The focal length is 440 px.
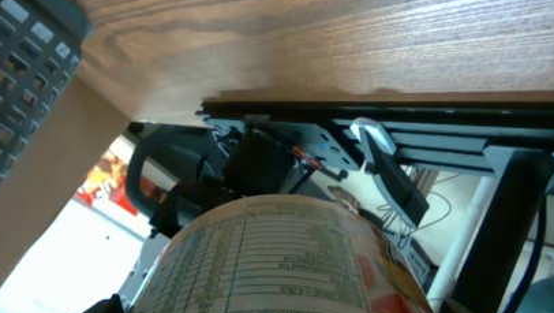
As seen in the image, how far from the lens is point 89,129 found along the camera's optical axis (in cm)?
83.6

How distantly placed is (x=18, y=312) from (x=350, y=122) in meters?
2.319

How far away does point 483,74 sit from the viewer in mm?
254

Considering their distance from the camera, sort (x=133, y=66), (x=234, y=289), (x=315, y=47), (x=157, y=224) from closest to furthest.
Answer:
1. (x=234, y=289)
2. (x=315, y=47)
3. (x=157, y=224)
4. (x=133, y=66)

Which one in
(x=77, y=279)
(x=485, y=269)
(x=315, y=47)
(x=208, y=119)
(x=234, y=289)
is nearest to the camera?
(x=234, y=289)

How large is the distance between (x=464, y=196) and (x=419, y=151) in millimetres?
1721

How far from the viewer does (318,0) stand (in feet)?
0.914

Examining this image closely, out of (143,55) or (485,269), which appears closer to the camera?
(485,269)

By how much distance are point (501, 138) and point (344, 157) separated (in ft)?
0.499

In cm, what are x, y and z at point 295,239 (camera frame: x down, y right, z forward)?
(1.5, 0.3, 8.2)

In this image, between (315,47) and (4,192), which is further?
(4,192)

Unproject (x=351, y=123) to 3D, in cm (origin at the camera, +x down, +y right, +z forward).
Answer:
(-2.6, 6.0, 35.7)

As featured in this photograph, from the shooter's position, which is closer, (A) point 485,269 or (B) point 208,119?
(A) point 485,269

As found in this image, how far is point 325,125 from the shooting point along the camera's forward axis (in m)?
0.376

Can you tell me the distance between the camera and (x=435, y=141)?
1.038ft

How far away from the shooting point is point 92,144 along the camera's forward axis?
0.841m

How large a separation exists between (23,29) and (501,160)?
473 millimetres

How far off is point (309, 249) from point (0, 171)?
495 millimetres

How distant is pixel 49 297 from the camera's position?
219.5 centimetres

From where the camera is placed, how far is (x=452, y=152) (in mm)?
315

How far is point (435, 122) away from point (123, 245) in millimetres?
2356

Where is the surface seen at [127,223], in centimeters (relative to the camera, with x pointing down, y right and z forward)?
(36.2, -80.6, 239.2)

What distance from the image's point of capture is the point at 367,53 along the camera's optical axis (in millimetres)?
297
